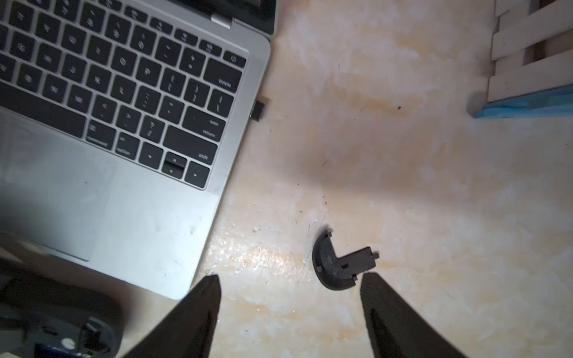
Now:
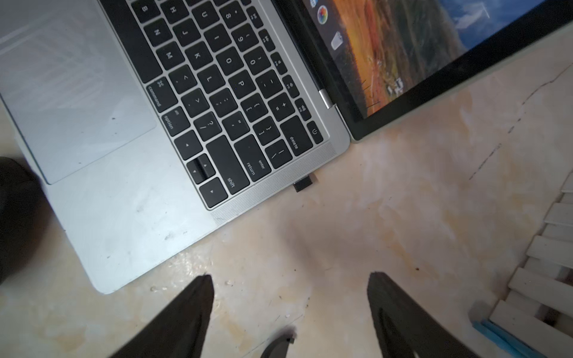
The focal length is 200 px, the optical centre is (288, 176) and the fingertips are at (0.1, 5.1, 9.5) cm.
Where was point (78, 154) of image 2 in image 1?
[89, 227]
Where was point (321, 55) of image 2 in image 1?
out of view
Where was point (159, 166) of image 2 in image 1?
[144, 188]
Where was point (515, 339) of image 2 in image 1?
[513, 98]
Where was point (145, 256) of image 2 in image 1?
[188, 255]
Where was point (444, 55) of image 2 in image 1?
out of view
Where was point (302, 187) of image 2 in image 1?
[259, 114]
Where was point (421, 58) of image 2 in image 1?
out of view
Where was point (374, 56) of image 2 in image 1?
out of view
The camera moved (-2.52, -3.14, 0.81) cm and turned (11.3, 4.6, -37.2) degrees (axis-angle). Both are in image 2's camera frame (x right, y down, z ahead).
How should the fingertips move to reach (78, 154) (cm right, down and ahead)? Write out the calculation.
In image 1: (89, 227)
Lens distortion: small, but non-square pixels can throw off triangulation
Depth: about 14.4 cm
Right of the camera = (x - centre x) * depth / focal length = (78 - 288) * 14.4 / 200 = -15.1 cm
Down from the camera = (y - centre y) * depth / focal length = (154 - 176) * 14.4 / 200 = -1.6 cm
From the fingertips = (right, down, depth) - fingertips = (-15.1, -1.6, 14.4) - (0.1, 5.1, 9.5) = (-15.2, -6.7, 4.9) cm
Would the fingertips close on that exact spot? no
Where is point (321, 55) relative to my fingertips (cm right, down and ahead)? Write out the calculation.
In image 1: out of view, so can't triangulate
Depth: about 14.5 cm
Right of the camera: about 2.4 cm
Down from the camera: about -8.2 cm
From the fingertips = (right, down, depth) - fingertips = (2.4, -8.2, 14.5) - (0.1, 5.1, 9.5) = (2.3, -13.3, 5.0) cm
Would the fingertips close on that exact spot? no
